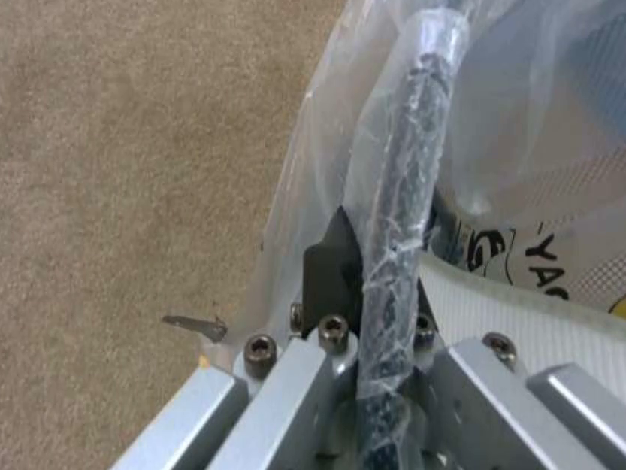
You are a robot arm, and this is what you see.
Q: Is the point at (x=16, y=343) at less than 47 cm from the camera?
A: Yes.
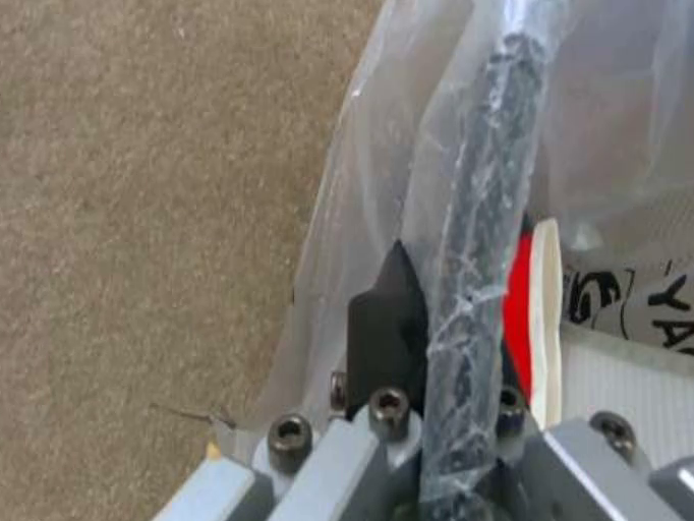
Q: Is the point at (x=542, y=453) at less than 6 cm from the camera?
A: No.
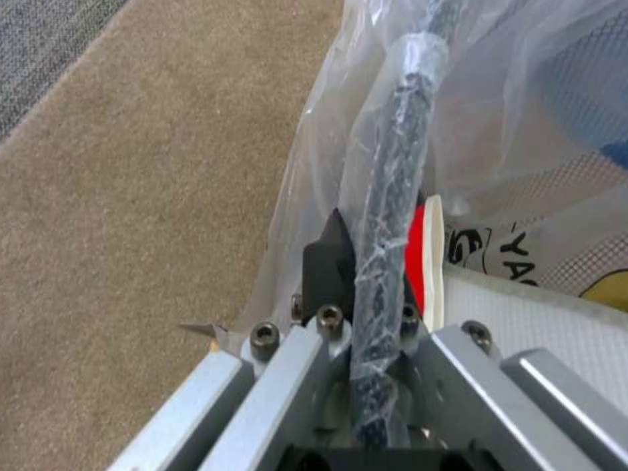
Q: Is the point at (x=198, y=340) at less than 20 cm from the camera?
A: No.
